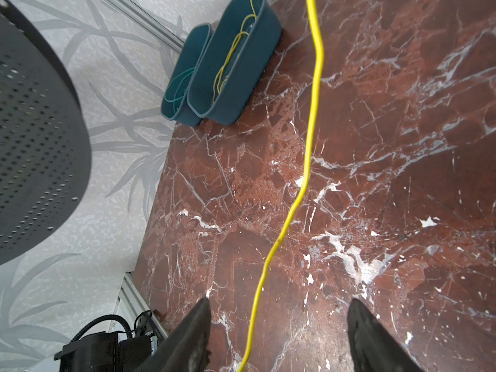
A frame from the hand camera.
Prompt: If the perforated flange at column 39, row 151 were slid sideways to the farther side edge of the photo, which edge would it reach, left or right?
Response: Right

Prompt: If you were aiming the camera, would you swing it right or left to put the perforated flange at column 39, row 151 dead centre?
Response: Left

